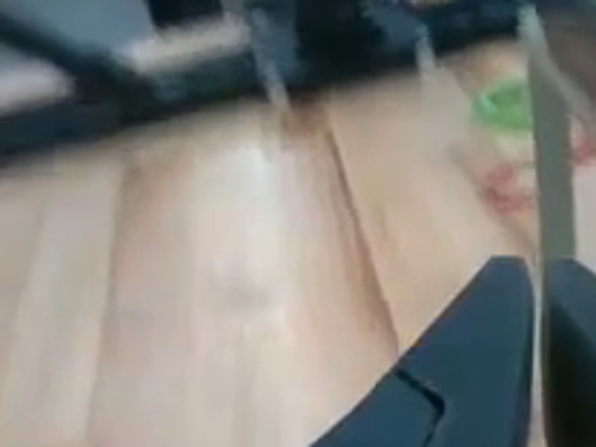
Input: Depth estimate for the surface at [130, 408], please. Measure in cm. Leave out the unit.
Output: 43.5
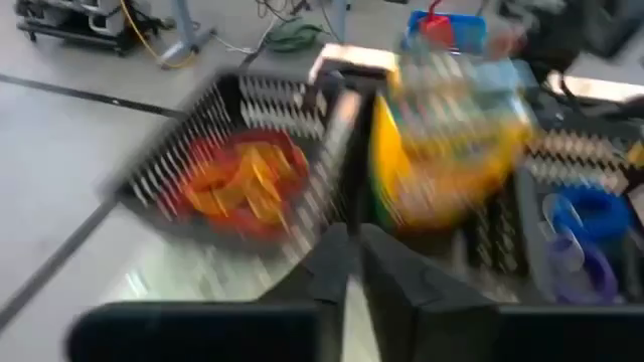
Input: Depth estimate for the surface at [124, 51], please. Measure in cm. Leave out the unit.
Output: 246.0
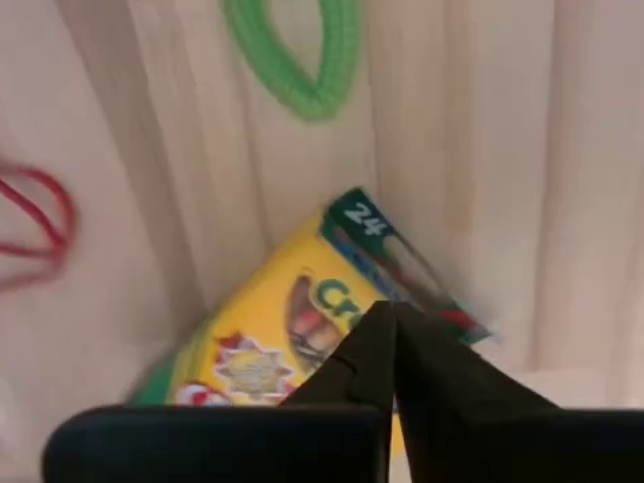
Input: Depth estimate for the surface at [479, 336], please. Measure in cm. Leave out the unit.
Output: 14.7
